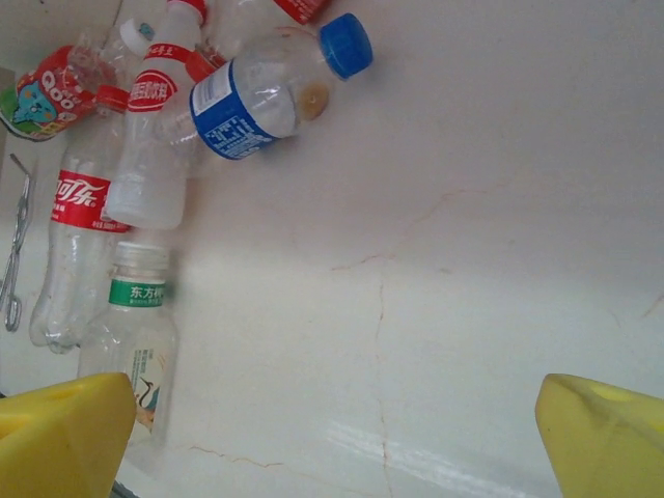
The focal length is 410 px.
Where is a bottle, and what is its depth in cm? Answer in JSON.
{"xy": [130, 339], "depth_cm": 30.3}
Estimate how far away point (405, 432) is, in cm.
22.0
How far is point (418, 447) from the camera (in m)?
0.215
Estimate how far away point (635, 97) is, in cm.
17.6
